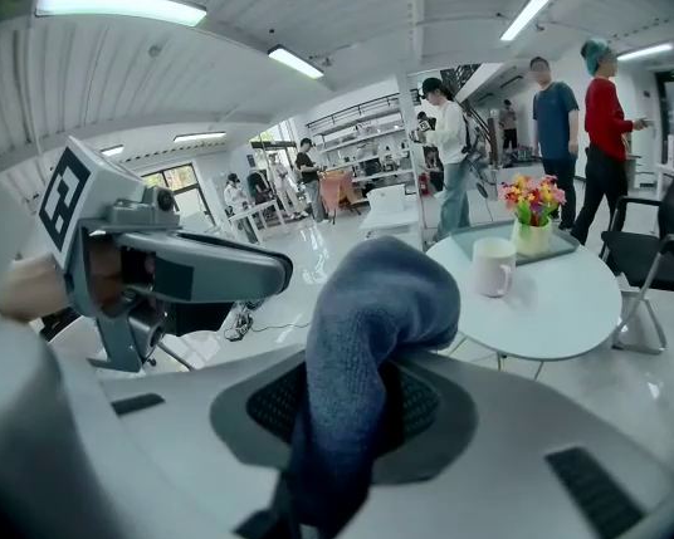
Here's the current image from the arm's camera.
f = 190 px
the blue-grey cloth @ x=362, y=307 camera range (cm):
8
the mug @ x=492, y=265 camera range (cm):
28
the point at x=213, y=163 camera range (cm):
370
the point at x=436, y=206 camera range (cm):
259
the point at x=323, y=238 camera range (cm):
269
